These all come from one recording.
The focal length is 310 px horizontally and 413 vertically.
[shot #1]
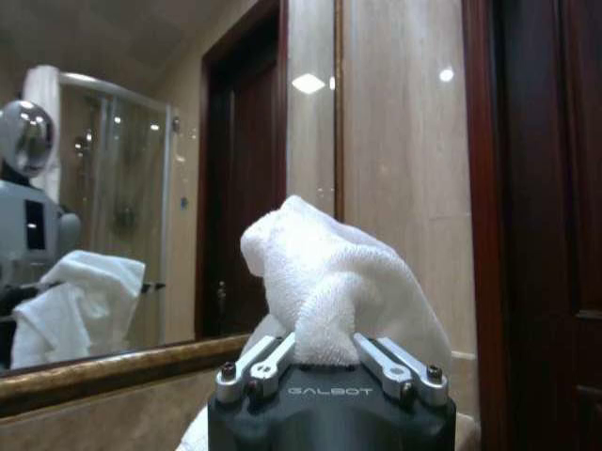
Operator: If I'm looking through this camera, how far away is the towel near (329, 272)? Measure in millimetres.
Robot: 182 mm.
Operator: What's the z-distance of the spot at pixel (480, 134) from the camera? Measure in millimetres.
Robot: 788 mm.
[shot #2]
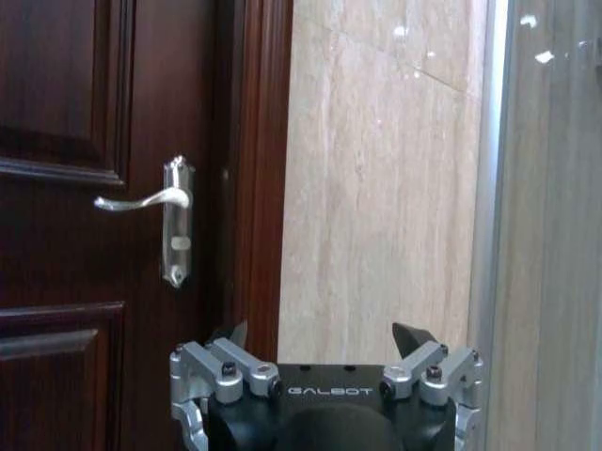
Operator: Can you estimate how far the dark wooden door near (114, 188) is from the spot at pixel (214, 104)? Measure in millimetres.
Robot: 164 mm.
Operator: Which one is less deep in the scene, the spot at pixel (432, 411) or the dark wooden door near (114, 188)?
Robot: The spot at pixel (432, 411).
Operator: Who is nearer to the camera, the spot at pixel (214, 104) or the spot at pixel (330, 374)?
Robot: The spot at pixel (330, 374).
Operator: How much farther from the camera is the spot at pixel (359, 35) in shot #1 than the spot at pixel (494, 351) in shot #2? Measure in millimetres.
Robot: 440 mm.
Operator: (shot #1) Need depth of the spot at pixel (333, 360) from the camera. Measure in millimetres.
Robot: 152 mm.
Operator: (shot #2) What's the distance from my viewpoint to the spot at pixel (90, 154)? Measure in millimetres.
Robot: 397 mm.
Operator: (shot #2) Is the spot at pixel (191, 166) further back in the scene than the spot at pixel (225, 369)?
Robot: Yep.
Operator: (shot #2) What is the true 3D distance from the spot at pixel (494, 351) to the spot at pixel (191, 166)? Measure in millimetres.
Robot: 661 mm.
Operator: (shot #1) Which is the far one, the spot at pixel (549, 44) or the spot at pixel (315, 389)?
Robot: The spot at pixel (549, 44).
